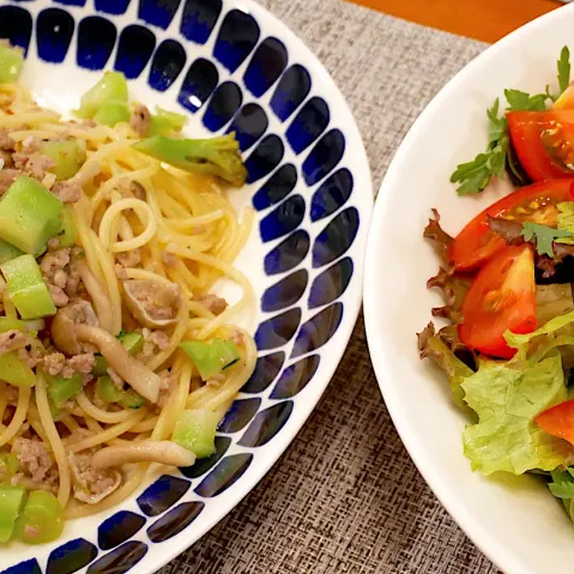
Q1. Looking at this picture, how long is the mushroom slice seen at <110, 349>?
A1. My estimate is 1.9 inches.

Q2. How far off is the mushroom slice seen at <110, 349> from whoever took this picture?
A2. 19.3 inches, roughly.

